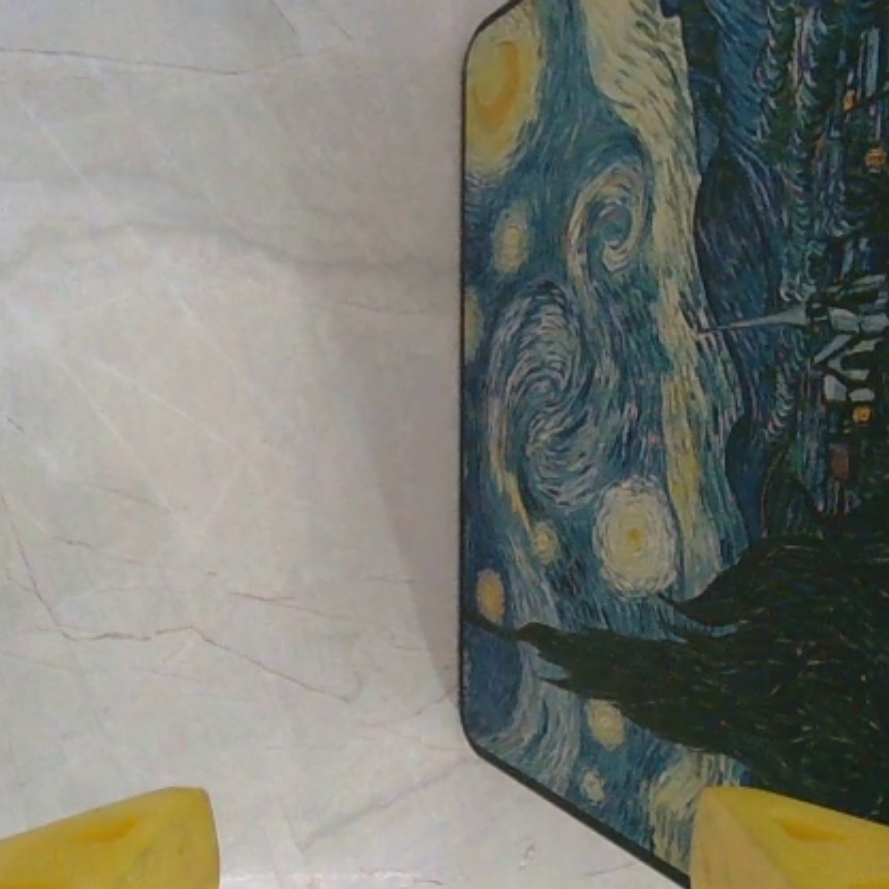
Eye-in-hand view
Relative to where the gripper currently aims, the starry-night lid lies 6 cm to the right and 5 cm up.
